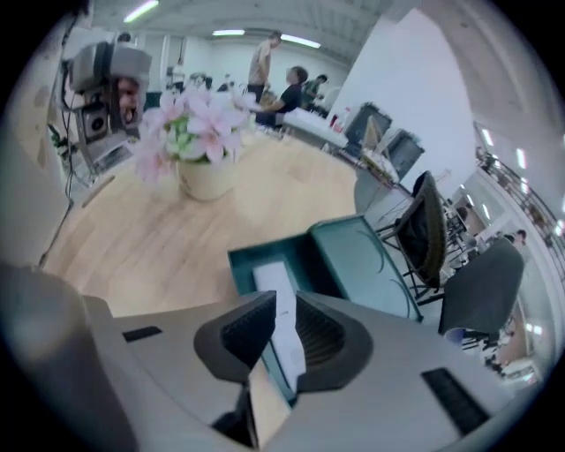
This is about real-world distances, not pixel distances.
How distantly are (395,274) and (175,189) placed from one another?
19.01 inches

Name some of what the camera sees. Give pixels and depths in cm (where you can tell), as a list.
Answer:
- container (353, 257): 19.8 cm
- remote (275, 287)

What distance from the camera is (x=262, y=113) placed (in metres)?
1.37

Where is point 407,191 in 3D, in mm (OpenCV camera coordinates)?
(3106, -878, 2630)

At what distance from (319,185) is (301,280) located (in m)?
0.30

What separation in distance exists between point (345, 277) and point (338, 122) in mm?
1004

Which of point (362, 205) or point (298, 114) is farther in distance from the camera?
point (362, 205)

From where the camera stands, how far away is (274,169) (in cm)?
37.7

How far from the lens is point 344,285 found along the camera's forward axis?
0.17m

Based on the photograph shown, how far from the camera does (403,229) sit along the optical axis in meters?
0.52

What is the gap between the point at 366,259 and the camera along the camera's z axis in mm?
204

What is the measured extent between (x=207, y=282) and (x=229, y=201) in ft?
0.53

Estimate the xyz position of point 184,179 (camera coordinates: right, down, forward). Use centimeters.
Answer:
(-19.3, -8.7, 21.0)

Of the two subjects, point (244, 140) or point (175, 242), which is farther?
point (244, 140)

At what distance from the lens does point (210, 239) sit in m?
0.21

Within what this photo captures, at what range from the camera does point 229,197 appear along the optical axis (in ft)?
0.88

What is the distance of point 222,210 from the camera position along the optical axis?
246 millimetres

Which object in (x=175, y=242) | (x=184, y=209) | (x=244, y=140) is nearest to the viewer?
(x=175, y=242)
